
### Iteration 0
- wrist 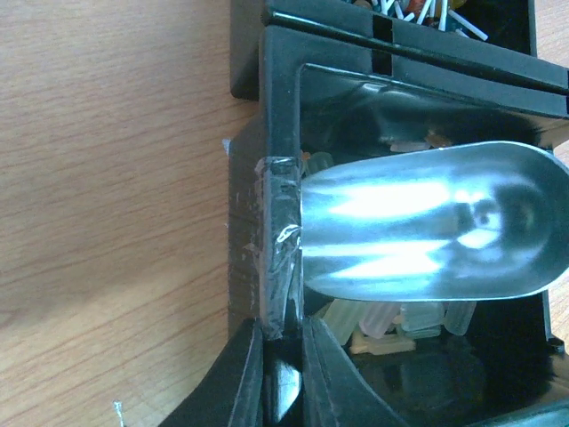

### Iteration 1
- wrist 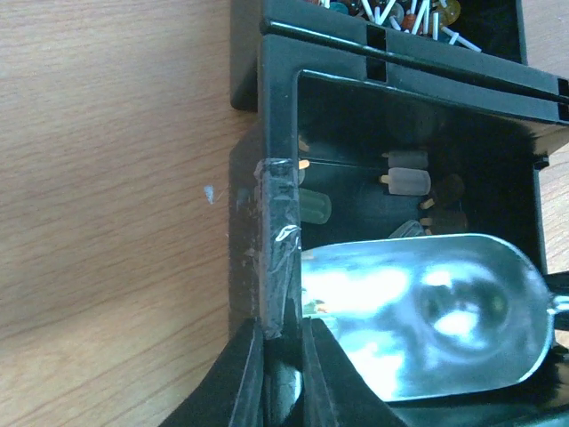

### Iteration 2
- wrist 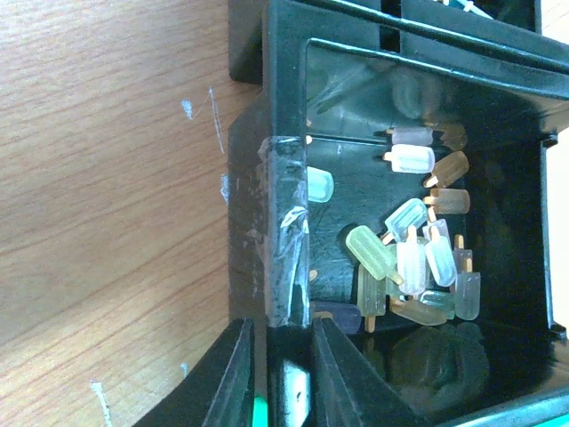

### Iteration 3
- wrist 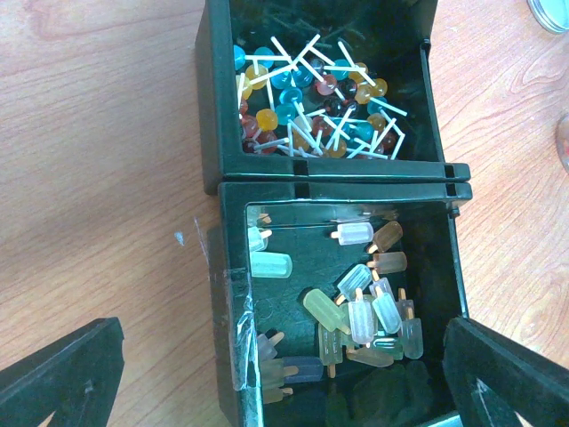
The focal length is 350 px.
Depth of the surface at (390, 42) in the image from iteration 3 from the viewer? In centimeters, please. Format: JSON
{"value_cm": 24.1}
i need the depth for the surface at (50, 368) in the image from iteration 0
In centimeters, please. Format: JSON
{"value_cm": 12.9}
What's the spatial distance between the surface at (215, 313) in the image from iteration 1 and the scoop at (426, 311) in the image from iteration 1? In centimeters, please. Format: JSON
{"value_cm": 8.8}
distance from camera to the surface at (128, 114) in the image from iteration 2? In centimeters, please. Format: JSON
{"value_cm": 14.0}
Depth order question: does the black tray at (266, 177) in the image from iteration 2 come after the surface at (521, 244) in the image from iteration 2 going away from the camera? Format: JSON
{"value": false}
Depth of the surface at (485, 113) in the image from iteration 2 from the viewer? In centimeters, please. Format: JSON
{"value_cm": 15.2}
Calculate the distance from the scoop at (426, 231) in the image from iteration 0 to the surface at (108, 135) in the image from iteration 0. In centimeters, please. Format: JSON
{"value_cm": 13.4}
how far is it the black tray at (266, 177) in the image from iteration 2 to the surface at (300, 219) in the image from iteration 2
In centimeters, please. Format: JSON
{"value_cm": 1.4}
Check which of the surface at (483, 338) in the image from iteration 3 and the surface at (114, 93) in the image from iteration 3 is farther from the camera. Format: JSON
{"value": "surface at (114, 93) in the image from iteration 3"}
